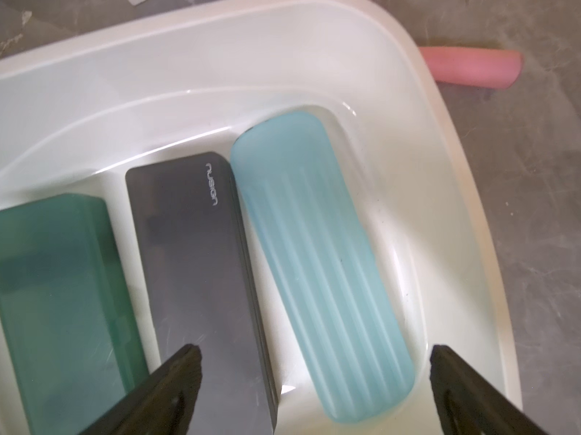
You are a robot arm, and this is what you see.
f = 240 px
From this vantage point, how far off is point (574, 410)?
18.8 cm
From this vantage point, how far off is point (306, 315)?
18.0 cm
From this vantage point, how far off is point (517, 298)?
19.1 cm
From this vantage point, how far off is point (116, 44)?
12.6 cm
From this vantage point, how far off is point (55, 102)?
15.0 cm
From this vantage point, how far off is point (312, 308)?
17.9 cm
